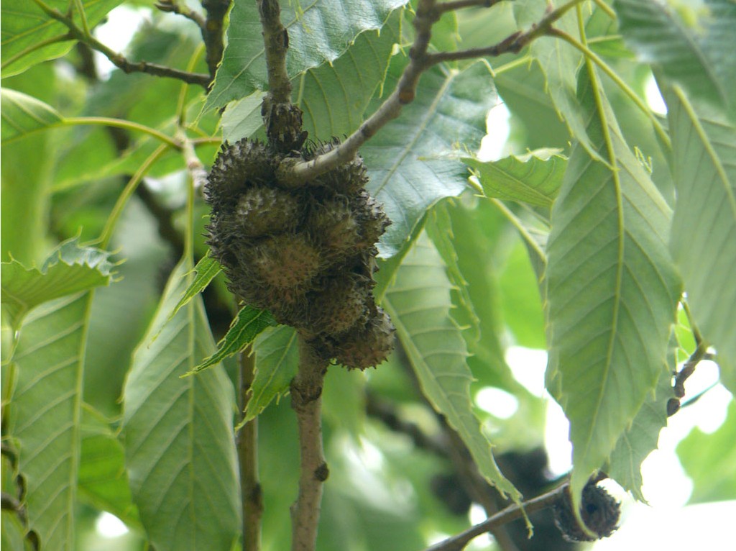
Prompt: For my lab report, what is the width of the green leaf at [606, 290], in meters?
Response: I'd estimate 0.037 m.

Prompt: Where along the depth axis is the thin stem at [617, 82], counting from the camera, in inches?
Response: Around 14.2 in.

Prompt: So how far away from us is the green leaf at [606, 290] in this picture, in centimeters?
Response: Somewhere near 34.6 cm.

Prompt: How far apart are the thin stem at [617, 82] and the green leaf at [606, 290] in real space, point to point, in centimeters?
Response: Close to 6.2 cm.

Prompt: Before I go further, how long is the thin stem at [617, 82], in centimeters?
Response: Somewhere around 4.7 cm.

